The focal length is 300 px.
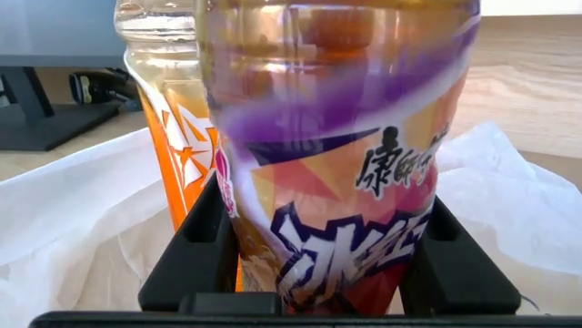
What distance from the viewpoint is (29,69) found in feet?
1.558

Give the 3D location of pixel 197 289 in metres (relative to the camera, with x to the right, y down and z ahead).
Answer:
(-0.021, 0.028, 0.068)

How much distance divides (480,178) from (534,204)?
2.7cm

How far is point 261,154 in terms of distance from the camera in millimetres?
62

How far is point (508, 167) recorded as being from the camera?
15.6 centimetres

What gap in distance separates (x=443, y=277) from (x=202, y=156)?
0.105 m

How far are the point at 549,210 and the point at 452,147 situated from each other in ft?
0.174

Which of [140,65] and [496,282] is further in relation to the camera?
[140,65]

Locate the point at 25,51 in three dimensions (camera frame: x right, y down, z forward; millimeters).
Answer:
(-372, -160, 422)

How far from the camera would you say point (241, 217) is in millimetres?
75

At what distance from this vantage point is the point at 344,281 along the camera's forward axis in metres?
0.075

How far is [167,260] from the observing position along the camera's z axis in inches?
2.96

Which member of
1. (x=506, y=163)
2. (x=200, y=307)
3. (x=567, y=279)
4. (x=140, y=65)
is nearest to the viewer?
(x=200, y=307)

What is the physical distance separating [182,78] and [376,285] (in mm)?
99

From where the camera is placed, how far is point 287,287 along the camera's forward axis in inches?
3.08

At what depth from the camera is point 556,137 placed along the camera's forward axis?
1.179 feet

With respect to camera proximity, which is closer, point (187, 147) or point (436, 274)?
point (436, 274)

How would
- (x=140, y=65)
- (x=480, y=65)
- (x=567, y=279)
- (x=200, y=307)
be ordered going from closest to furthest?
(x=200, y=307), (x=140, y=65), (x=567, y=279), (x=480, y=65)

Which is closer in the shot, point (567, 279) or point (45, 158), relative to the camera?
point (567, 279)

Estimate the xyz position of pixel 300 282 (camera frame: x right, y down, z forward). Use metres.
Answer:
(0.003, 0.029, 0.075)

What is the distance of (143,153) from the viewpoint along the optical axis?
0.210 m

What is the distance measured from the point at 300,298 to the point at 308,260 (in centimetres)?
1.6

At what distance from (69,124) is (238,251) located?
20.59 inches
